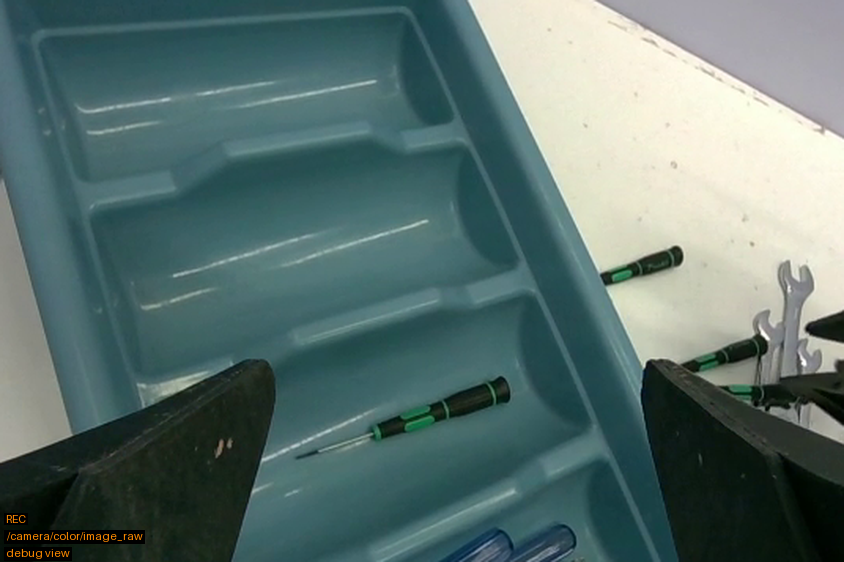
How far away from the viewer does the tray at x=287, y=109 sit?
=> Approx. 44.8cm
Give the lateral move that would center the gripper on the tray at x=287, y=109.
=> Left by 13.4cm
